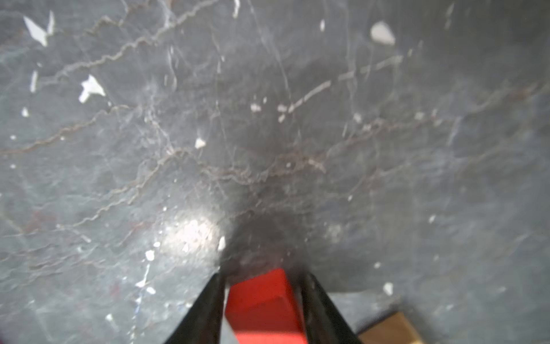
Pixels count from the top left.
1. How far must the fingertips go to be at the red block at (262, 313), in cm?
It measures 1.4 centimeters.
